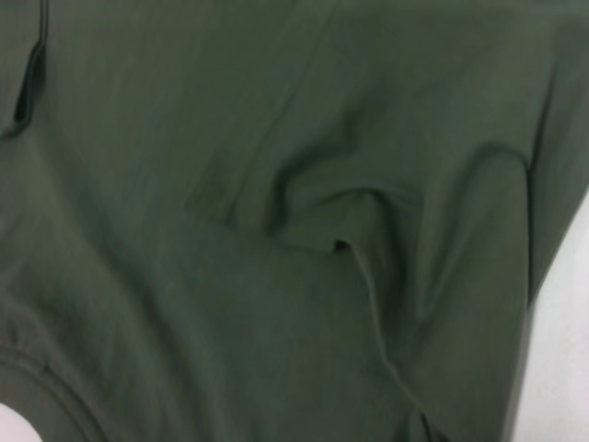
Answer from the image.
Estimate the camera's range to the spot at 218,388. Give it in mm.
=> The spot at 218,388 sits about 231 millimeters away.
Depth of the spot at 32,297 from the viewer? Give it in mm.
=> Roughly 288 millimeters.
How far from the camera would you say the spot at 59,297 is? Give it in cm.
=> 28.0 centimeters from the camera.
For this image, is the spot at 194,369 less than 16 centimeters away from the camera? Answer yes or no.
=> No.
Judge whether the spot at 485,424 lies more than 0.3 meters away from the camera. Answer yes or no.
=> No.
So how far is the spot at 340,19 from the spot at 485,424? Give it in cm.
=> They're about 17.4 centimeters apart.
